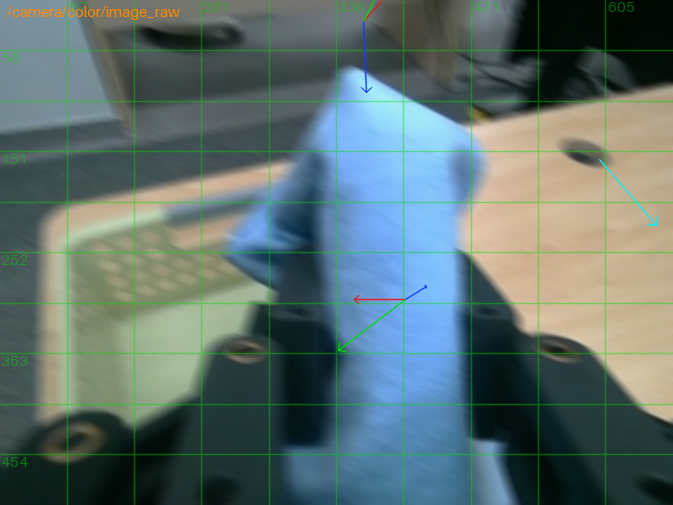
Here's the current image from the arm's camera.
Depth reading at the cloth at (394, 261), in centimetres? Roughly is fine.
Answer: I'd estimate 8 cm.
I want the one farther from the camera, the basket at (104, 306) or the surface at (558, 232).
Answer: I think the surface at (558, 232).
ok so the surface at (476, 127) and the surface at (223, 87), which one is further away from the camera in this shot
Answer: My answer is the surface at (223, 87).
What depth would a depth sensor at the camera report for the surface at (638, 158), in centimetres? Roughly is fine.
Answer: It's roughly 51 cm from the lens.
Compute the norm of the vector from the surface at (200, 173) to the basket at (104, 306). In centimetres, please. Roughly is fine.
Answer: Around 111 cm.
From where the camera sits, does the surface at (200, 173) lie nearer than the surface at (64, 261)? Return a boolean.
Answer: False
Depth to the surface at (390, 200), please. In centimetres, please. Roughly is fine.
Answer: Approximately 8 cm.
